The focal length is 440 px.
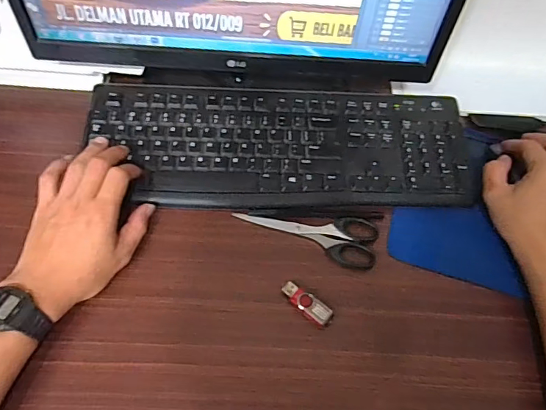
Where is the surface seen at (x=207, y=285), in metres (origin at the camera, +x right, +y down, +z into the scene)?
(-0.065, 0.079, 0.437)

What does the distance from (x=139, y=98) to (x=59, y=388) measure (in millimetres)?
314

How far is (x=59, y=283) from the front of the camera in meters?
0.38

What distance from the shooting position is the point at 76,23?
0.45 metres

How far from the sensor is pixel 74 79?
1.996 ft

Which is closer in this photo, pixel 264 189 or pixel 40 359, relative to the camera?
pixel 40 359

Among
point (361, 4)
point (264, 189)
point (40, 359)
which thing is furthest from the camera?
point (264, 189)

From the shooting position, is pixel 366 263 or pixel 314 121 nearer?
pixel 366 263

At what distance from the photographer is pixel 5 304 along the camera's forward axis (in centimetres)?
35.9

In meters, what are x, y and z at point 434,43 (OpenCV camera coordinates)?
(0.169, -0.169, 0.462)

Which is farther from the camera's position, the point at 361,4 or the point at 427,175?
the point at 427,175

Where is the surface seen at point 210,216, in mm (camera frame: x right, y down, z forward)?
(-67, 13, 475)

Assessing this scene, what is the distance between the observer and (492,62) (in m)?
0.66

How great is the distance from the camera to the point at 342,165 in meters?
0.49

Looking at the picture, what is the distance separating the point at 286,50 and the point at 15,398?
41.2cm

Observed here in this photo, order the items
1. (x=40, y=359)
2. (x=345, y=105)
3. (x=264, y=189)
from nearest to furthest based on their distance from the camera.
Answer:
(x=40, y=359)
(x=264, y=189)
(x=345, y=105)

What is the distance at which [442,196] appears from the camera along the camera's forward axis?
0.49m

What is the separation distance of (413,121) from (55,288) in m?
0.42

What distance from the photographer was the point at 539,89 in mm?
622

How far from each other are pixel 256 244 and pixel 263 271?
0.03m

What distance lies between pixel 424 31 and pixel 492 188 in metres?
0.18

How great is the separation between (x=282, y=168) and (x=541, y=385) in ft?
1.07

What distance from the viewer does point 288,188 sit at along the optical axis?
1.577ft
